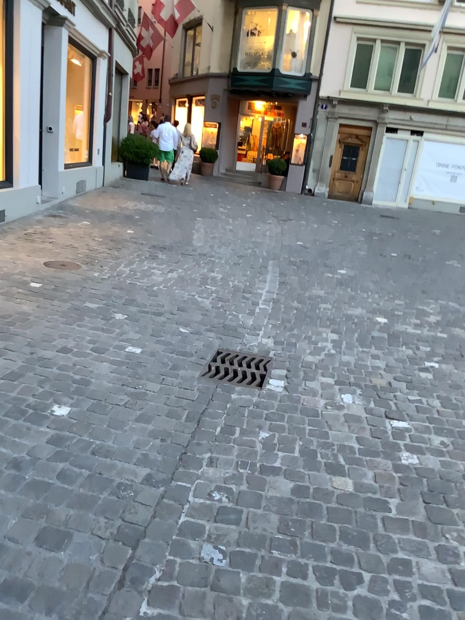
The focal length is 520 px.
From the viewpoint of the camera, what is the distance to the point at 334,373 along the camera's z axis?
3.20 metres

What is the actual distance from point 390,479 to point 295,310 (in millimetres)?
2338

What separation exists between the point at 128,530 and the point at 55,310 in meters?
2.21

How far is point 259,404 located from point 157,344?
91 centimetres

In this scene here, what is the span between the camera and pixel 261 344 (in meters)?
3.58

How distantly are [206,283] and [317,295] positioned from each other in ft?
3.43

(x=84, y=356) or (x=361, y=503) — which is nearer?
(x=361, y=503)

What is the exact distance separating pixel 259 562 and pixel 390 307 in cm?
338

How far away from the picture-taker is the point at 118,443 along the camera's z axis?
220cm

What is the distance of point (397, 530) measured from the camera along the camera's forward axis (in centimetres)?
185

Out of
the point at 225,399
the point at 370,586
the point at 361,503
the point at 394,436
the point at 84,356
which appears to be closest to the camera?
the point at 370,586

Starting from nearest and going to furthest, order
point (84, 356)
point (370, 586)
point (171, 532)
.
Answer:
point (370, 586), point (171, 532), point (84, 356)

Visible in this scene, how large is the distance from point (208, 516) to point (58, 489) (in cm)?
55

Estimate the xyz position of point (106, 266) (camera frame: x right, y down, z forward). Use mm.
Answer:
(-1192, -351, 4926)

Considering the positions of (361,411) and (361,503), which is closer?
(361,503)

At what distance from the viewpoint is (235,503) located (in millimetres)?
1931

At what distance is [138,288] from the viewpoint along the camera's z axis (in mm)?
4410

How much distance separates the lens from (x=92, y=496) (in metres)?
1.86

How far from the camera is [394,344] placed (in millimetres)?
3777

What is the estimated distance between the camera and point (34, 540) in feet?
5.36

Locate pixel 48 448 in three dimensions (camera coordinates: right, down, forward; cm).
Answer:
(-74, 59, 209)

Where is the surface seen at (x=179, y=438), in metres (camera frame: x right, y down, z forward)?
(-0.24, 0.61, 2.32)
